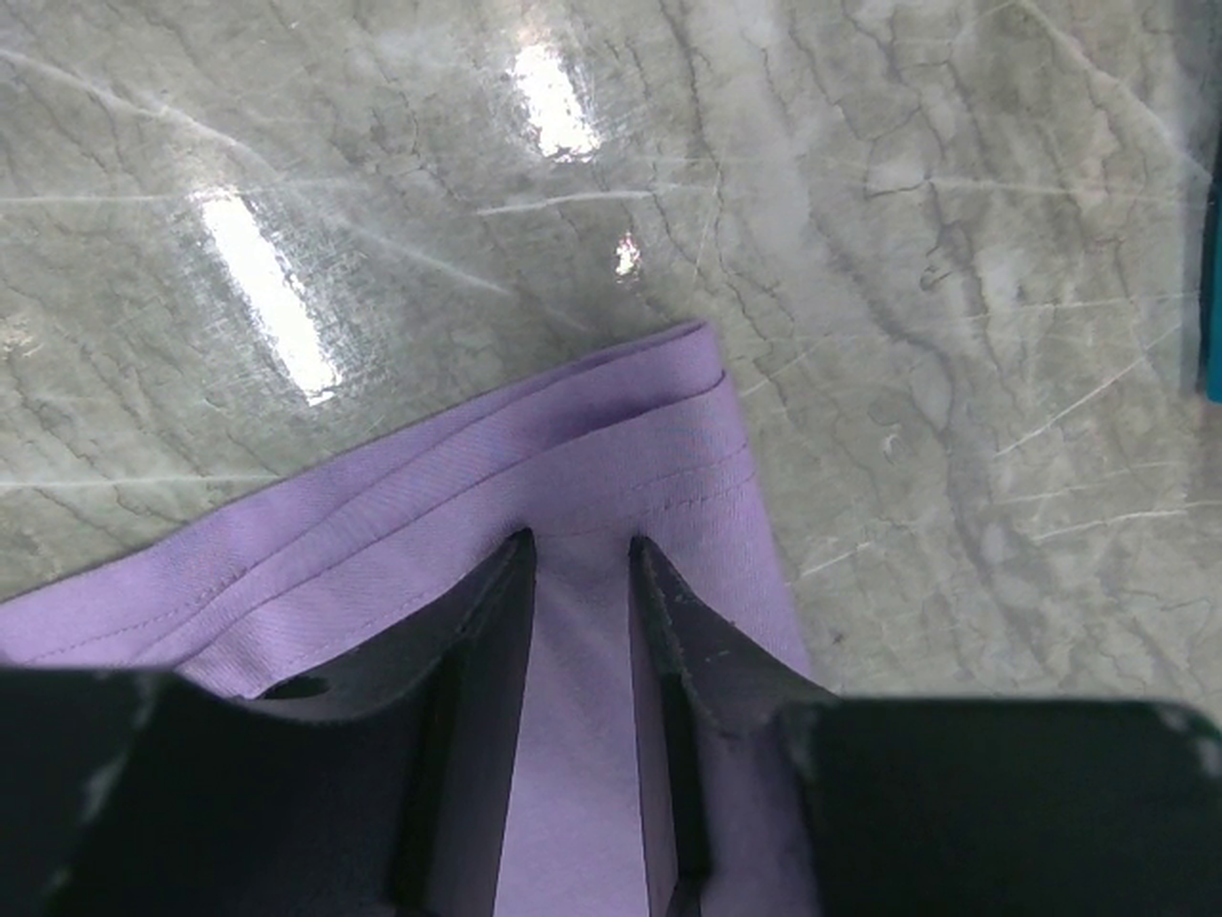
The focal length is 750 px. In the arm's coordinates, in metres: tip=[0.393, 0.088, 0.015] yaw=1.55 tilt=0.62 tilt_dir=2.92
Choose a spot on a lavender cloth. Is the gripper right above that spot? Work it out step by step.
Lavender cloth: pixel (621, 444)
Going straight down, the gripper lands at: (577, 547)
Gap right in the image ≈ 0.009 m
Gap up in the image ≈ 0.021 m
Image right, in the arm's axes = (cos(yaw), sin(yaw)) = (cos(1.55), sin(1.55)) = (0.021, 1.000)
Image up, in the arm's axes = (-sin(yaw), cos(yaw)) = (-1.000, 0.021)
Move = gap right × image right + gap up × image up = 0.009 × (0.021, 1.000) + 0.021 × (-1.000, 0.021) = (-0.021, 0.009) m
Goal = tip + move = (0.393, 0.088) + (-0.021, 0.009) = (0.372, 0.097) m
Length of the move = √((-0.021)² + 0.009²) = 0.023 m
Lined up (within 0.02 m)? 0.023 ≥ 0.02, so no
